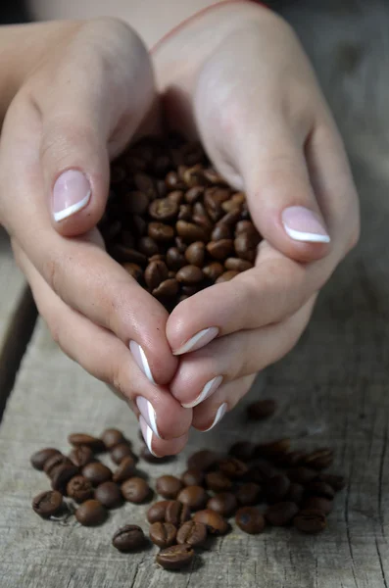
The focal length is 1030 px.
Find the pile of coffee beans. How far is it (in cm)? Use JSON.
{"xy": [189, 492], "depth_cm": 30.4}
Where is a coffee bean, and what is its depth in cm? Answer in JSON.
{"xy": [175, 557], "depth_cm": 28.0}
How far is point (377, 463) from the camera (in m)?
0.320
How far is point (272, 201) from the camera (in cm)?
28.6
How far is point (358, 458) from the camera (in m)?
0.323
